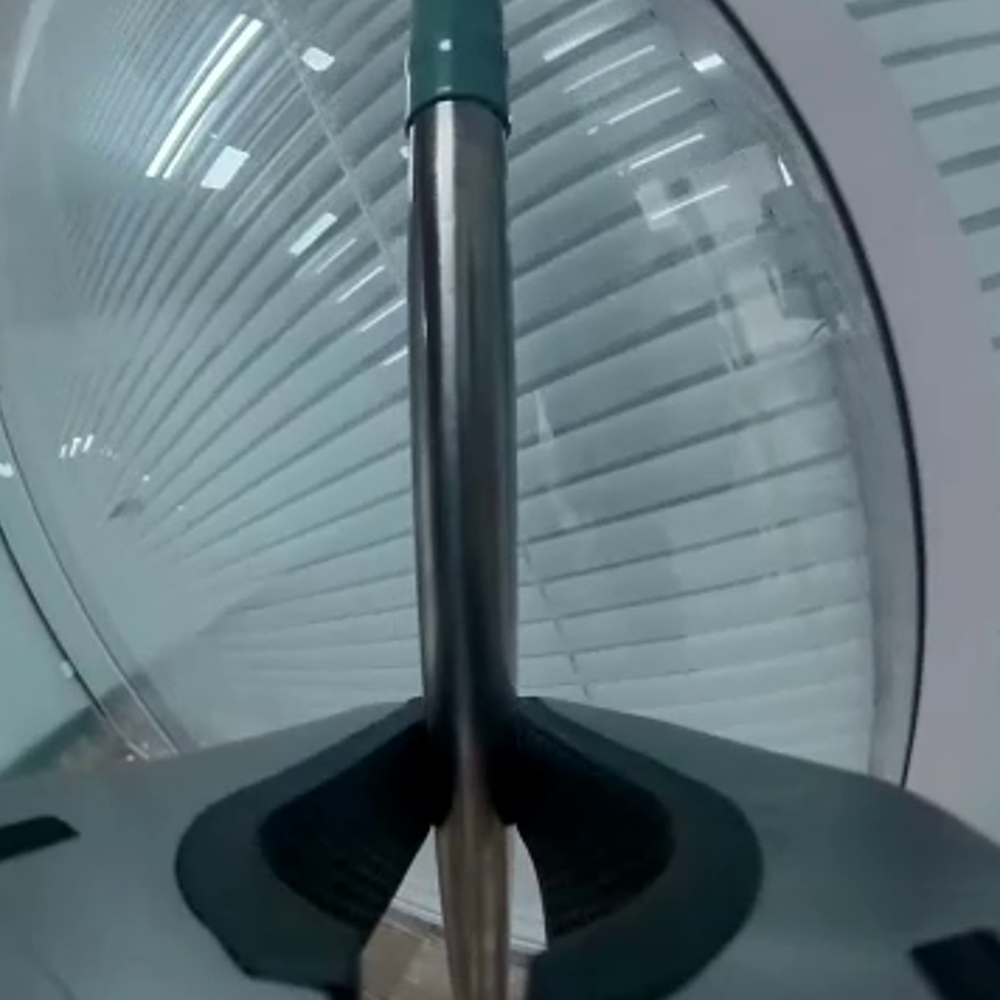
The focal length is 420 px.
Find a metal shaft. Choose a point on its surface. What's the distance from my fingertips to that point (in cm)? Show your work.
Where the fingertips would meet: pixel (442, 680), depth ≈ 10.7 cm
Metal shaft: pixel (459, 290), depth ≈ 8.3 cm
Forward = object depth - fingertip depth = 8.3 - 10.7 = -2.4 cm
Right of the fingertips ≈ 0.5 cm
Down from the fingertips ≈ -9.2 cm
Straight-line distance = √(forward² + right² + down²) = √((-2.4)² + 0.5² + (-9.2)²) = 9.5 cm
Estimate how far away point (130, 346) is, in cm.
30.2
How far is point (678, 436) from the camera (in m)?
0.160
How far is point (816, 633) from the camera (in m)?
0.158
